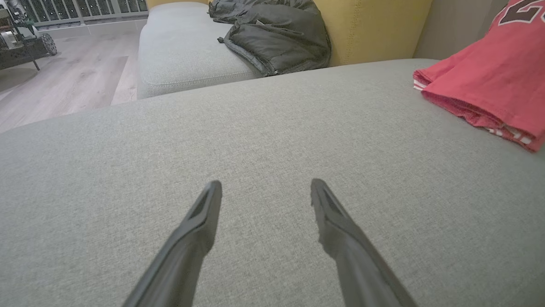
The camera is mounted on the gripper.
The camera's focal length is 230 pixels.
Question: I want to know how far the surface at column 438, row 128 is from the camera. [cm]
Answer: The surface at column 438, row 128 sits about 29.8 cm away.

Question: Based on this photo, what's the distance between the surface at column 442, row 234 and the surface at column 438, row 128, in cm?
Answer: That's roughly 16.3 cm.

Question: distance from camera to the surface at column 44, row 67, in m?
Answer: It's about 1.845 m away.

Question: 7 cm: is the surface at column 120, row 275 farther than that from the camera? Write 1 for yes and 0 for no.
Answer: 1

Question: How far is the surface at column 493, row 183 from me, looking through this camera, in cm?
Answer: Its depth is about 23.7 cm.

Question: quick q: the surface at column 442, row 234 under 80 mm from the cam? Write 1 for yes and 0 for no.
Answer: 0

